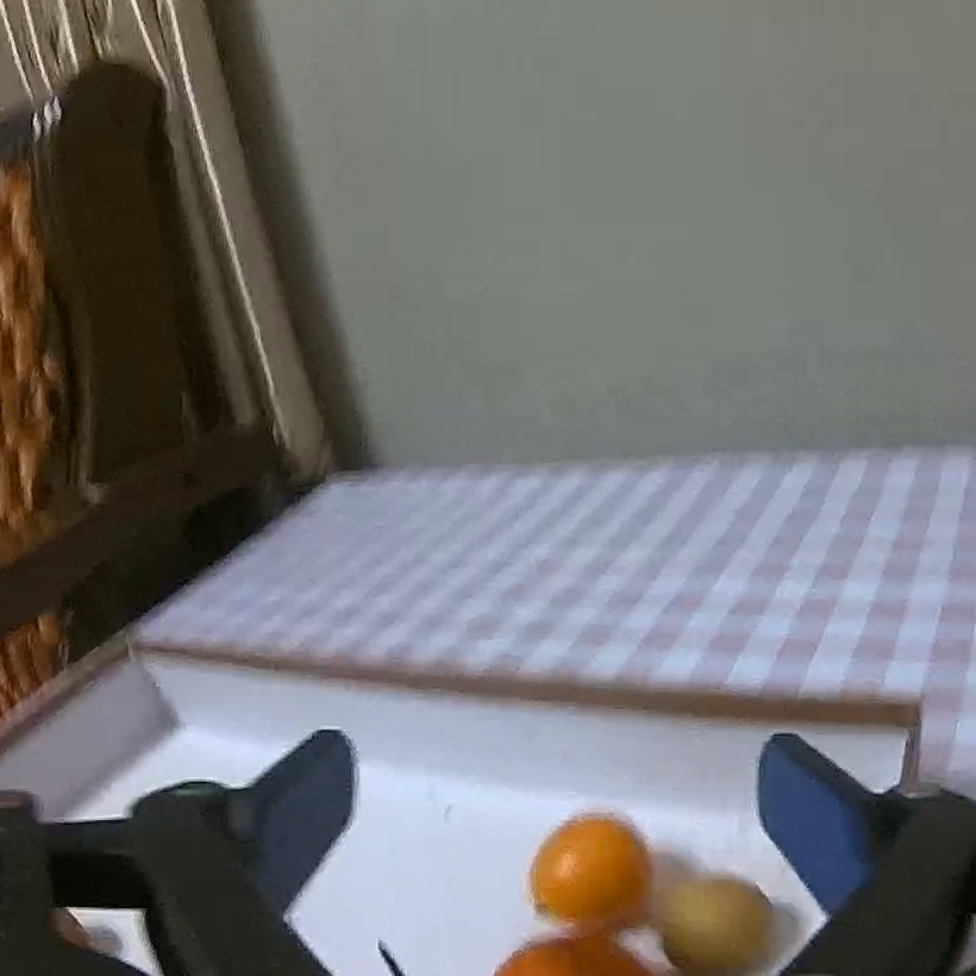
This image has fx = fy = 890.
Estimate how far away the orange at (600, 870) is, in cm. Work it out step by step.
Real size ≈ 3.1 cm
Edge pixels: (531, 866), (652, 874)
Size in the image = √((652 - 531)² + (874 - 866)²) = 121 px
Depth = focal length × real size / size in the image = 890 × 3.1 / 121 = 22.8 cm
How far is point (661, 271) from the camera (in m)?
0.538
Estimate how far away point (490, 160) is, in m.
0.561
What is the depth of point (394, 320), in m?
0.659
